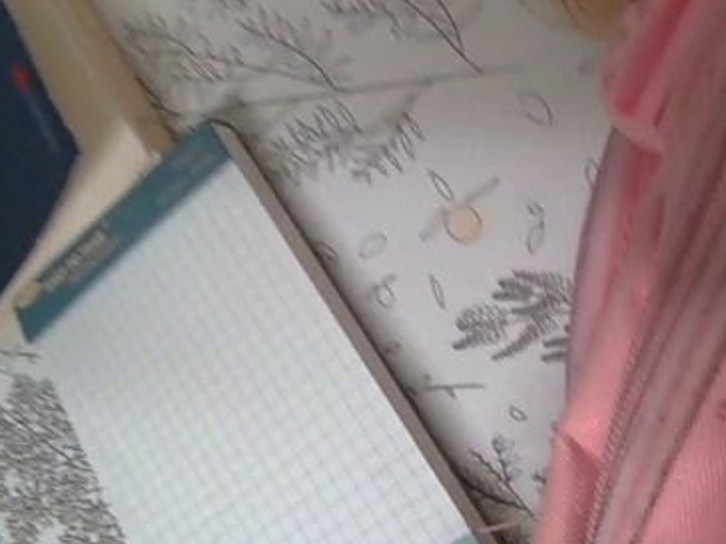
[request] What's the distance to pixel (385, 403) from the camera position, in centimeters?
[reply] The depth is 19.3 centimeters.
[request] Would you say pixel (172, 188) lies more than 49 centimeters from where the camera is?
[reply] Nope.
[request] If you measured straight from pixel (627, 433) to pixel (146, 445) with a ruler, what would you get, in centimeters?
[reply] Best guess: 13.9 centimeters.
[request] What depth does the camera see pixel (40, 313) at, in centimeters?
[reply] Looks like 24.0 centimeters.
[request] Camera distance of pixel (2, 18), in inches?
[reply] Pixel (2, 18) sits about 8.5 inches away.
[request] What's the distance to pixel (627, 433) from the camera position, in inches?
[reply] Maybe 5.3 inches.
